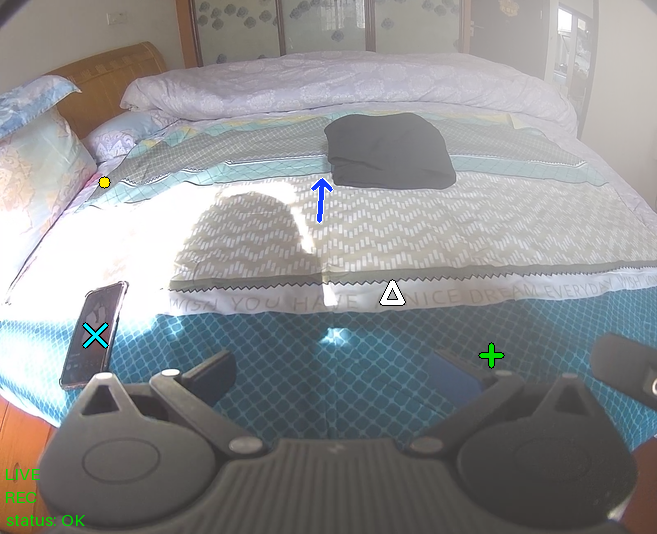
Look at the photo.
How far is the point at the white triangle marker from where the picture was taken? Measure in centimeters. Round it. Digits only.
32
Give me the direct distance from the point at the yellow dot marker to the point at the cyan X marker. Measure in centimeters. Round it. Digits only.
59
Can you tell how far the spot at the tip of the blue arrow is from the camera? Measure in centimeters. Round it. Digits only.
51
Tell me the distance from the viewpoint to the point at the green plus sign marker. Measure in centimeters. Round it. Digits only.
25
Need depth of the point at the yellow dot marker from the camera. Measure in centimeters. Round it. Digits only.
62
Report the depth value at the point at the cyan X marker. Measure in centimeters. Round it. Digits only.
28
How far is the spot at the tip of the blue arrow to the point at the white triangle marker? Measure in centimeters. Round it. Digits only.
28
